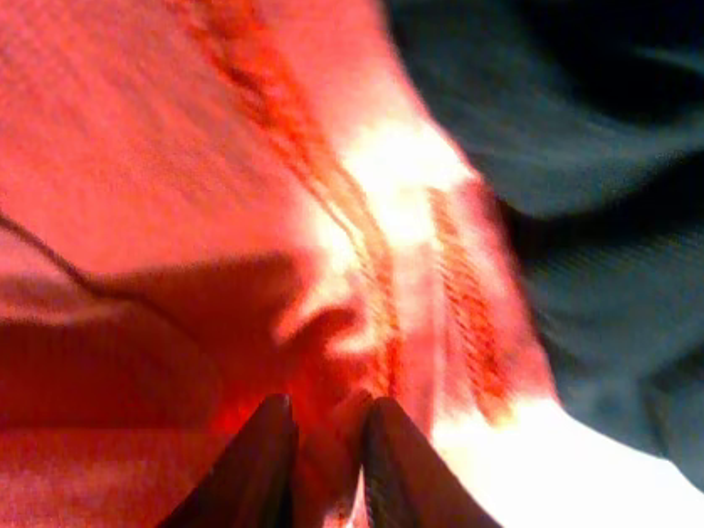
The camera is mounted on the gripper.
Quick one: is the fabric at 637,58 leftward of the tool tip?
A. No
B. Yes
A.

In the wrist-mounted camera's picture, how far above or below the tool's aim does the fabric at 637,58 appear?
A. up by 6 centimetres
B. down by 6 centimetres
A.

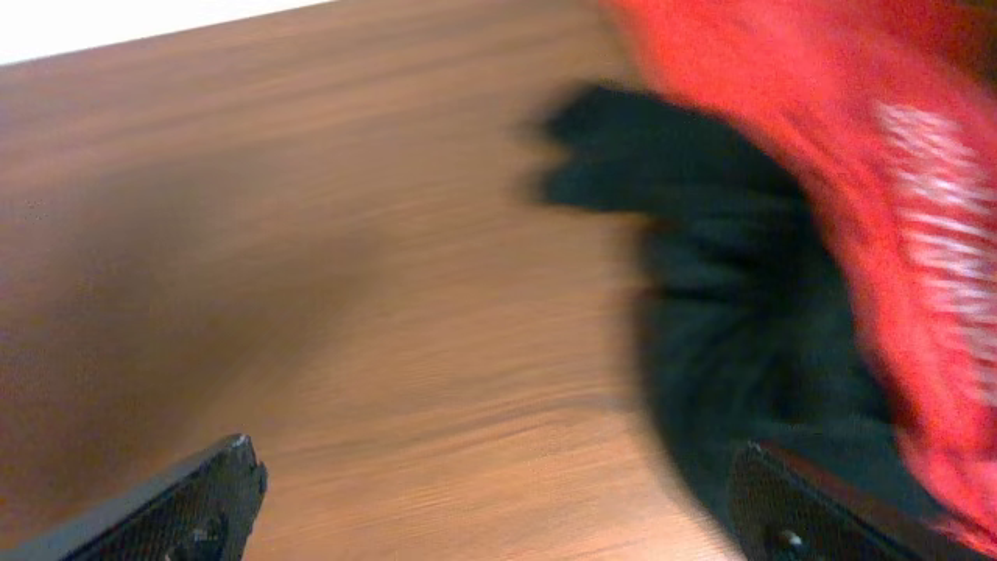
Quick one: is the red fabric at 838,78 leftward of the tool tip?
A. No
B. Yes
A.

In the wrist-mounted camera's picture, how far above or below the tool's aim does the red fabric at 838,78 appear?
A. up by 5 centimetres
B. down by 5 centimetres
A.

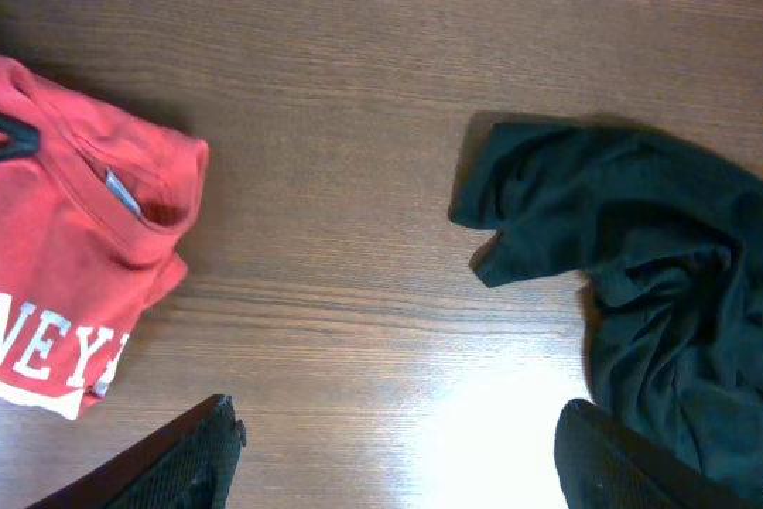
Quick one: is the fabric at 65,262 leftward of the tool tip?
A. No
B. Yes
B.

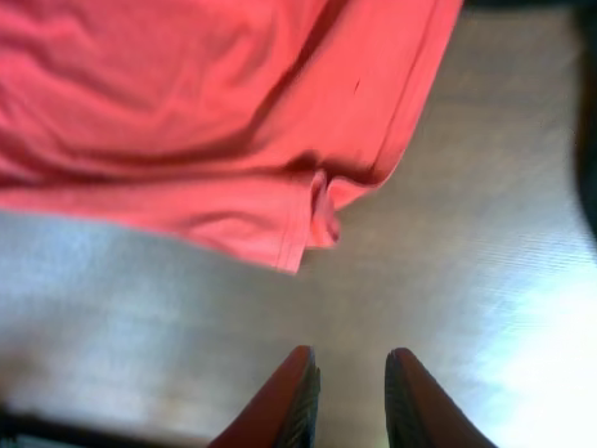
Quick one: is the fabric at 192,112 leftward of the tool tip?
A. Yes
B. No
A.

